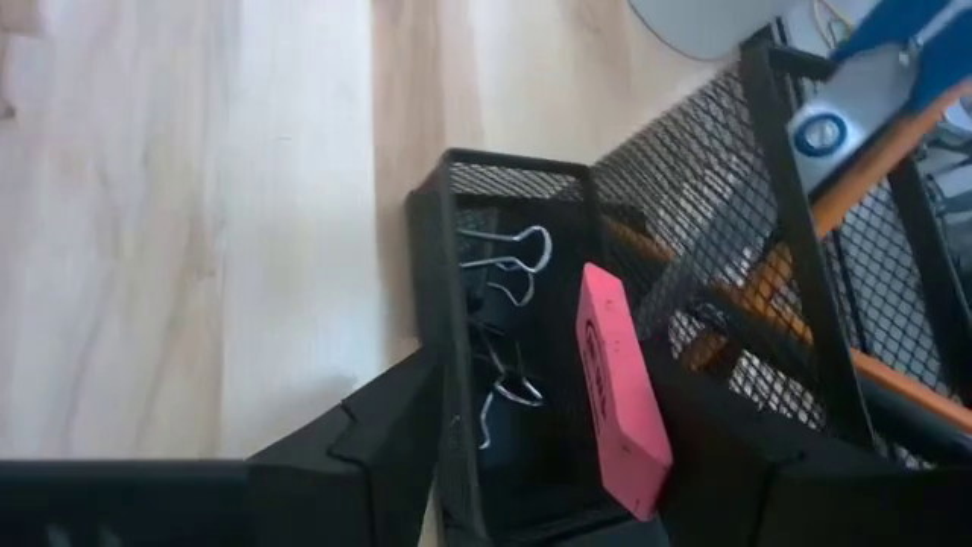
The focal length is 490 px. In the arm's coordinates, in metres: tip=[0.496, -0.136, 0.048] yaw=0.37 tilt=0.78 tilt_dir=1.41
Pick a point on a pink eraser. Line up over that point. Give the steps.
Pink eraser: at (623, 386)
Where the gripper would land: (535, 359)
Gap right in the picture ≈ 0.002 m
Gap up in the picture ≈ -0.007 m
Picture right, in the arm's axes = (cos(yaw), sin(yaw)) = (cos(0.37), sin(0.37)) = (0.932, 0.362)
Picture up, in the arm's axes = (-sin(yaw), cos(yaw)) = (-0.362, 0.932)
Move = gap right × picture right + gap up × picture up = 0.002 × (0.932, 0.362) + (-0.007) × (-0.362, 0.932) = (0.004, -0.006) m
Target = tip + move = (0.496, -0.136) + (0.004, -0.006) = (0.500, -0.142) m
Distance to move = √(0.004² + (-0.006)²) = 0.007 m
Lined up before the move (within 0.02 m)? 0.007 < 0.02, so yes
